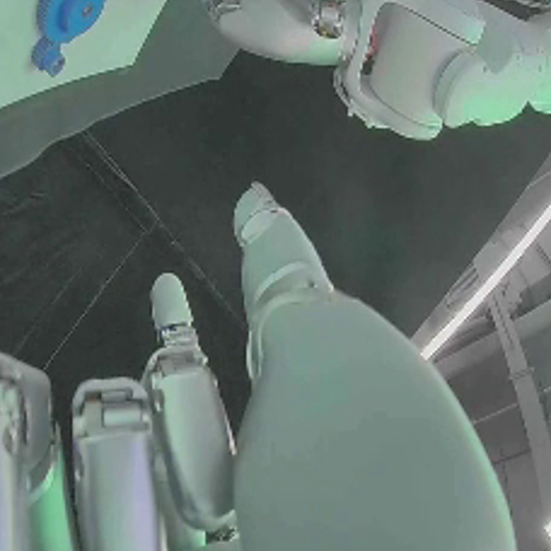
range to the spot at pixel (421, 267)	131.6 centimetres
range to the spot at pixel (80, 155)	72.6 centimetres
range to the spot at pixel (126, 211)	84.8 centimetres
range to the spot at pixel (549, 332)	236.0 centimetres
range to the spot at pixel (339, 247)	119.5 centimetres
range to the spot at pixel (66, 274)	70.9 centimetres
